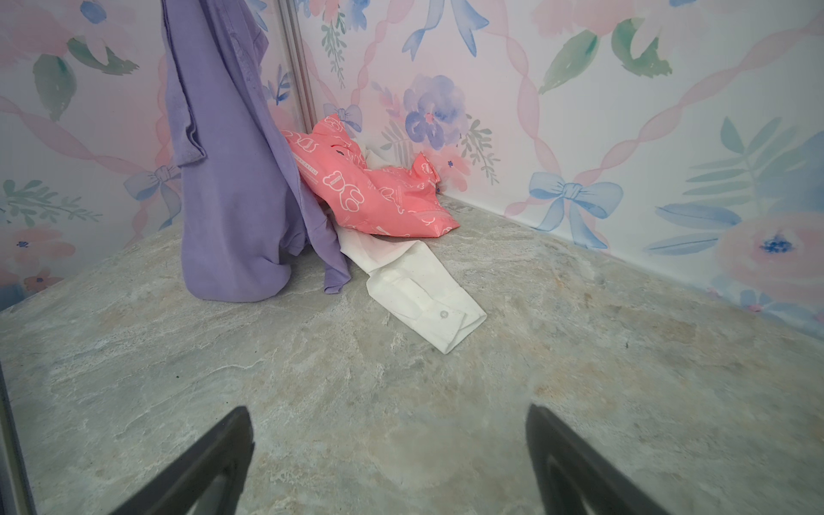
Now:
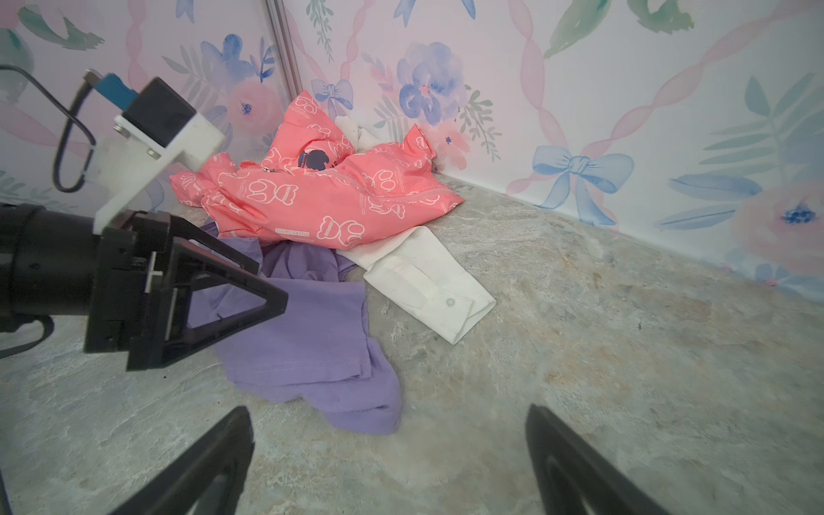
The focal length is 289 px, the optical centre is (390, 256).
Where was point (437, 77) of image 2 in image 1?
[440, 106]
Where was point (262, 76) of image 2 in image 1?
[277, 99]
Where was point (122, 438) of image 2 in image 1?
[136, 432]
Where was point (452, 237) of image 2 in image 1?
[451, 255]
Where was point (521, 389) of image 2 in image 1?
[512, 400]
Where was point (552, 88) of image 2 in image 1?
[546, 120]
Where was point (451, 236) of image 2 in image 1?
[450, 254]
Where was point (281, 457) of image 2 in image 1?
[284, 455]
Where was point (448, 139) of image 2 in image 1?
[450, 163]
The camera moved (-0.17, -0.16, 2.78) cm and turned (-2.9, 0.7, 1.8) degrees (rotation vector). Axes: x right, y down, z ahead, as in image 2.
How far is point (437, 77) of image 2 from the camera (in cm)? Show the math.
In image 1: (440, 106)
Lens distortion: small, but non-square pixels can throw off triangulation
Depth ≈ 54.0 cm
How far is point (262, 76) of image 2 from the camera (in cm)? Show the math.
In image 1: (277, 99)
Lens distortion: small, but non-square pixels can throw off triangulation
Depth ≈ 70.6 cm
